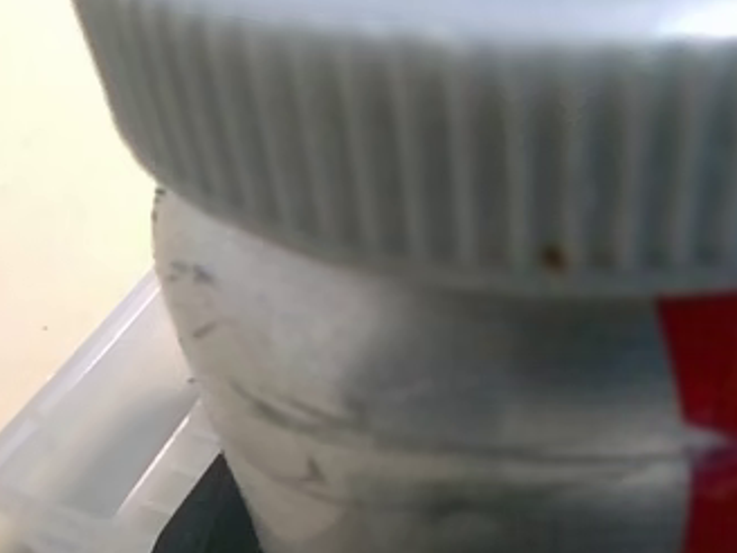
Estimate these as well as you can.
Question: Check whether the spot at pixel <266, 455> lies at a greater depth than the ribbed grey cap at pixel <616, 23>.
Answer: Yes.

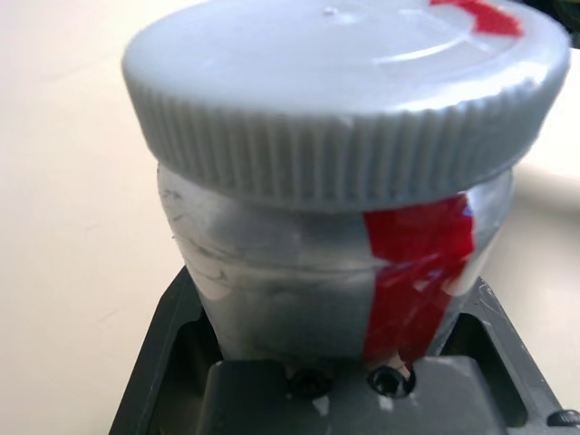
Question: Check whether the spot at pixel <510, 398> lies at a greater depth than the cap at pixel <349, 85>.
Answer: Yes.

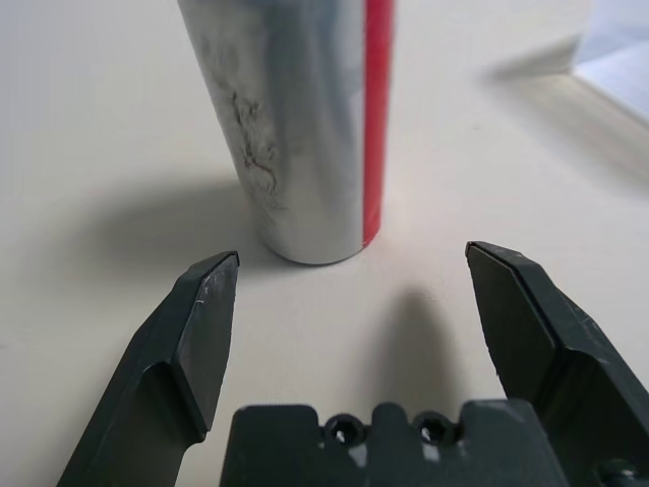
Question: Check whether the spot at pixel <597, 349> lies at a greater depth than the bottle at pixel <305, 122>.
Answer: No.

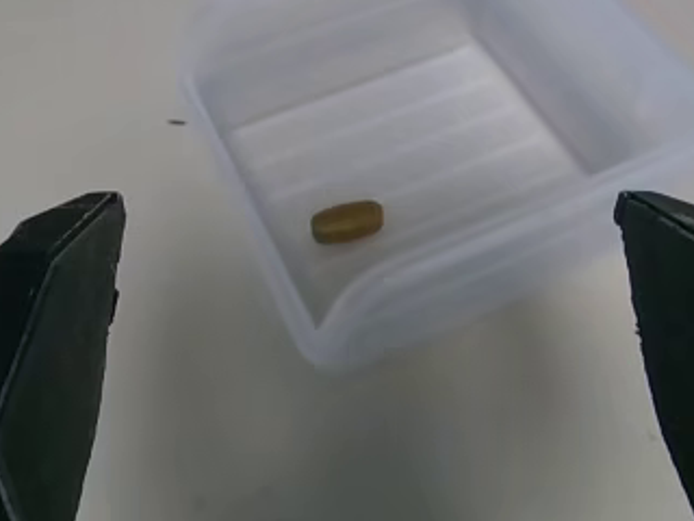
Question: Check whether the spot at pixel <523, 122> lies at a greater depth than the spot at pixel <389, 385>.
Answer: Yes.

